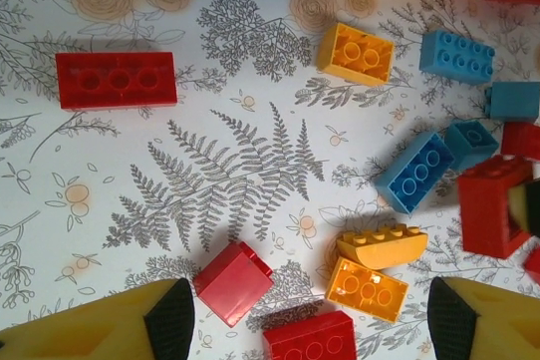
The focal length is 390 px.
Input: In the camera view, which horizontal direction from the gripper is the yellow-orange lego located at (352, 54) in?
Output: right
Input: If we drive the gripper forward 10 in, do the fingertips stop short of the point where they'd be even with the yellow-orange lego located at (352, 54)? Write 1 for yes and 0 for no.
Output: 0
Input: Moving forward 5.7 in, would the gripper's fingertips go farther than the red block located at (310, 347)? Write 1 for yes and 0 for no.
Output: 1
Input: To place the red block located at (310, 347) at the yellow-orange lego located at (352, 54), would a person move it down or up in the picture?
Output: up
